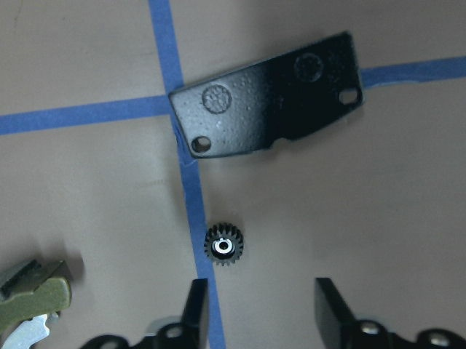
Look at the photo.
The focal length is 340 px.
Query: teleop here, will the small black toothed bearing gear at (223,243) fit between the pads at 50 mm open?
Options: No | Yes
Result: Yes
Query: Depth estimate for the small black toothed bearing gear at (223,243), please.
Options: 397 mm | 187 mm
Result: 187 mm
